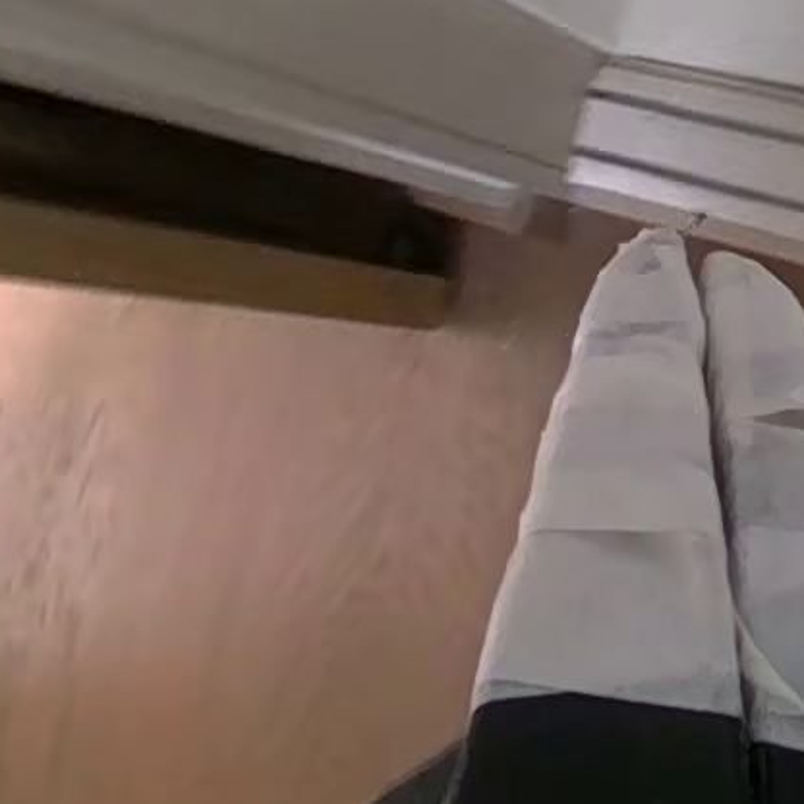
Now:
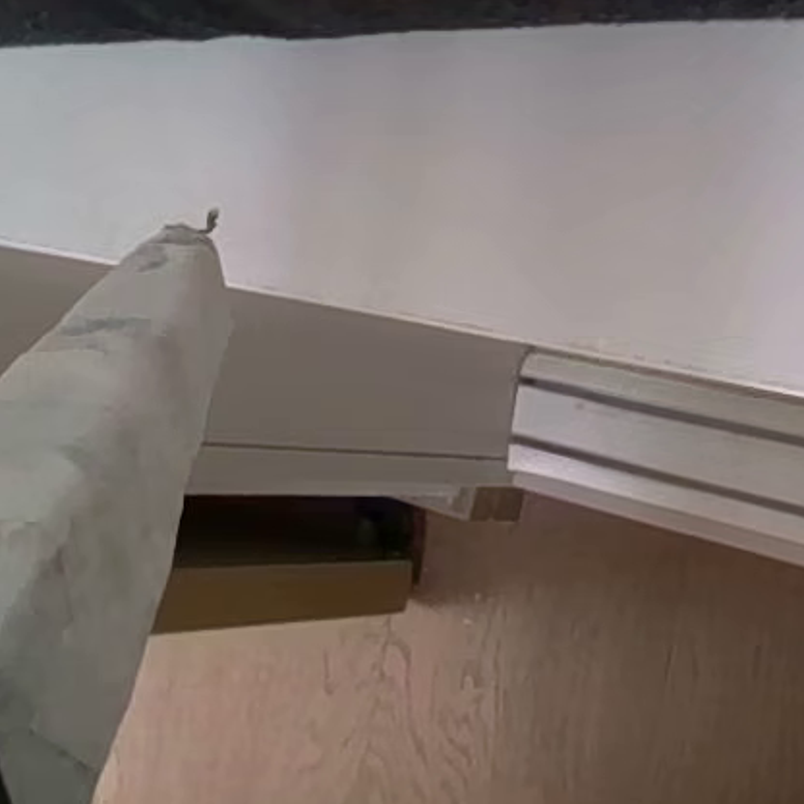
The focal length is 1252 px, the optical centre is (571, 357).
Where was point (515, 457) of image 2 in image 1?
[576, 168]
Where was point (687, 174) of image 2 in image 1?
out of view
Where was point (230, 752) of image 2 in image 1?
[238, 469]
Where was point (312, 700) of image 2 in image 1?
[329, 418]
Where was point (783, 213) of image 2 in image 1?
out of view
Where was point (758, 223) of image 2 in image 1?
out of view
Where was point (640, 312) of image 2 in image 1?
out of view
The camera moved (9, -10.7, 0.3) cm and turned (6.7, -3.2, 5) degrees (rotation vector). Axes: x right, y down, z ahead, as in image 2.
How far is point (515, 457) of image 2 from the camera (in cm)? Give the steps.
Same point in image 1: (576, 168)
Lens distortion: small
Without the rotation = (576, 168) rotated by (-6.7, 3.2, -5) degrees = (636, 313)
Disparity in y = 313 - 457 = -144 px
Pixels from centre = 313 - 357 = -44 px
Depth = (focal length * move down - pixels from centre * move ahead) / disparity = (1252 * (-10.7) - (-44) * 0.3) / (-144) = (-13396.4 - (-13.2)) / (-144) = -13383.2 / (-144) = 92.9 cm
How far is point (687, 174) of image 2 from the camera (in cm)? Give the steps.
Same point in image 1: out of view, so can't triangulate
Estimated depth: about 27.0 cm
